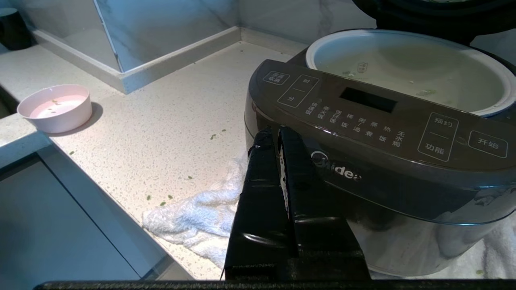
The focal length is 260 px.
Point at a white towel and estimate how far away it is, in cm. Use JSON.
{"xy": [192, 222], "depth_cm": 32.6}
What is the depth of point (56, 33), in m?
0.707
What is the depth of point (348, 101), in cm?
21.0
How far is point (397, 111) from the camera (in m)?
0.197
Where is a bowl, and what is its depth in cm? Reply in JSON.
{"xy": [53, 105], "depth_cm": 53.2}
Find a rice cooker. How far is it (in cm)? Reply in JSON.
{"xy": [393, 97], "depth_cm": 20.8}
